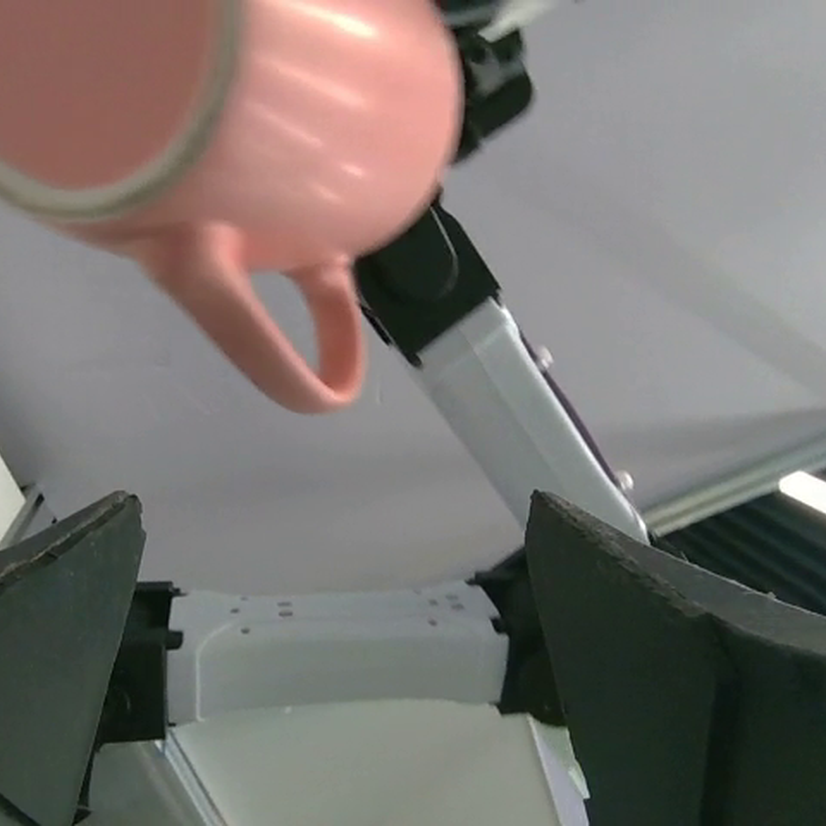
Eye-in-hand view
Does the TCP fall short of the pink mug at (217, 141) after 34 millimeters along its heading?
[A] No
[B] Yes
-> A
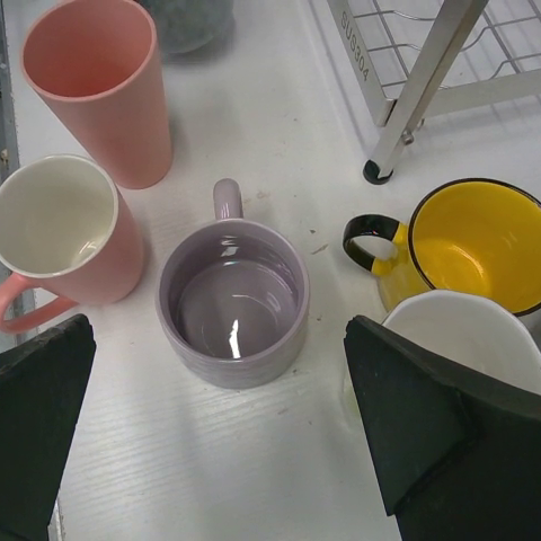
Does the TCP fall short of the pink mug at (62, 230) after 300 millimeters along its heading?
[A] Yes
[B] No
-> B
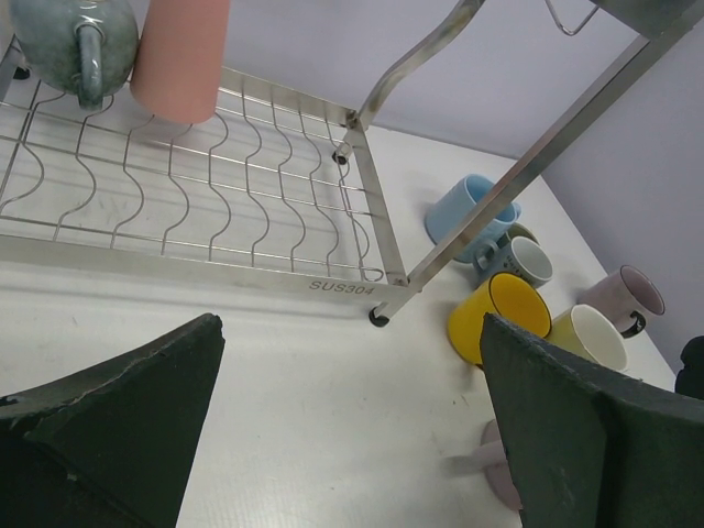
Does the TCP fall short of the yellow mug at (507, 296) after 100 millimeters along its heading?
[A] Yes
[B] No
-> A
